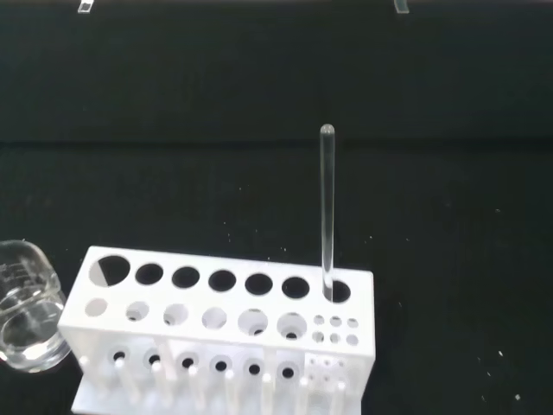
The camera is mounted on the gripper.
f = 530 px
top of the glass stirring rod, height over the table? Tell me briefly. It reaches 0.247 meters.
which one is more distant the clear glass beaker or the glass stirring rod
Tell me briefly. The more distant is the clear glass beaker.
